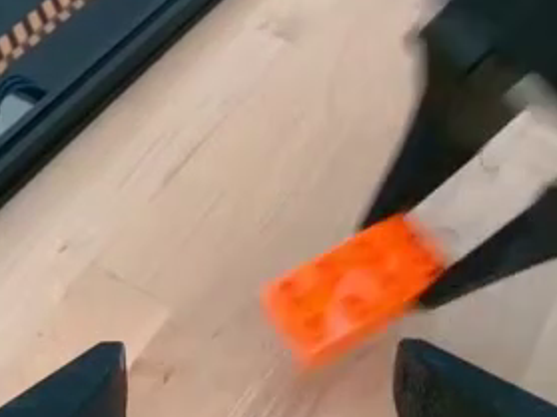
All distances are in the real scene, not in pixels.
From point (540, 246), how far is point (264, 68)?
0.224m

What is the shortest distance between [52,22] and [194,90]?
1585 mm

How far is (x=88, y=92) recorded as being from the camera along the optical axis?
35.1 centimetres

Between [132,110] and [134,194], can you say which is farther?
[132,110]

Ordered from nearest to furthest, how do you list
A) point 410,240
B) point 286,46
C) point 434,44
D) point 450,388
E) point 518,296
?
point 450,388, point 434,44, point 410,240, point 518,296, point 286,46

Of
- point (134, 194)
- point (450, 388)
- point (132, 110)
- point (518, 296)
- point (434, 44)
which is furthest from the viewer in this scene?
point (132, 110)

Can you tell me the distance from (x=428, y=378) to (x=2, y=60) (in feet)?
5.936

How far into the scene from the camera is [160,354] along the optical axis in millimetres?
269

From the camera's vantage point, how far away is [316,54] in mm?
402

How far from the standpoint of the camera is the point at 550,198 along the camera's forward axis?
20.7 centimetres

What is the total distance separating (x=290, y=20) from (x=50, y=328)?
0.821 feet

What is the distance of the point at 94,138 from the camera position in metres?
0.353

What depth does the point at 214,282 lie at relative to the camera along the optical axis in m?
0.294

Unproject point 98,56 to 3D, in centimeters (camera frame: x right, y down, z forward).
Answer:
(-10.3, -8.7, 36.9)

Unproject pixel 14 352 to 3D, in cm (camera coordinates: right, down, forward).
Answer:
(-11.5, 6.2, 26.6)

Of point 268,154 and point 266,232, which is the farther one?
point 268,154

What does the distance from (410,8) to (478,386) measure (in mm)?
379

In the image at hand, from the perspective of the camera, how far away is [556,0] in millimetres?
158

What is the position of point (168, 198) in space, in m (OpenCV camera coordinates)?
(-0.056, -0.005, 0.326)

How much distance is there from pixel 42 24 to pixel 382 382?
1.759 metres

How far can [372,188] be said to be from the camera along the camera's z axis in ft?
1.095

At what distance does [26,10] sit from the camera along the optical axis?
5.988ft

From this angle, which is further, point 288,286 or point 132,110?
point 132,110
